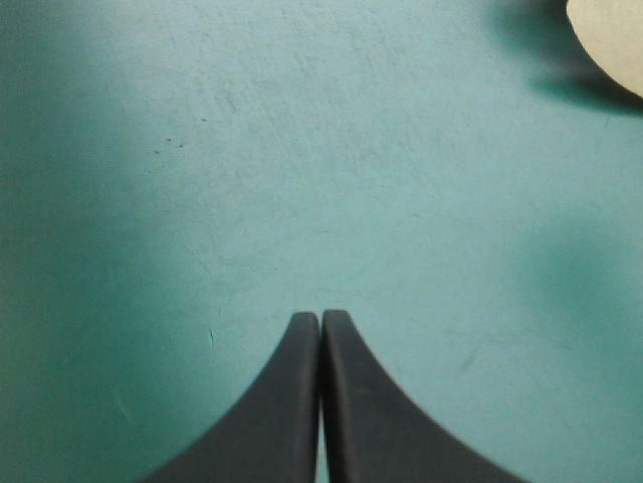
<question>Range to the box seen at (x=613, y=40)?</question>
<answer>0.375 m</answer>
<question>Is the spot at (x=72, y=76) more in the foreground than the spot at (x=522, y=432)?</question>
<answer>nope</answer>
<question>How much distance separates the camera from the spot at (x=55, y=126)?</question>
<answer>0.344 m</answer>
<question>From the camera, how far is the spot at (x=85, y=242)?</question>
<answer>0.300 m</answer>
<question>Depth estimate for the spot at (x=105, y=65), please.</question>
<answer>0.378 m</answer>
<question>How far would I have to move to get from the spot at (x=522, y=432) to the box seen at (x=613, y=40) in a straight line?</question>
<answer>0.291 m</answer>
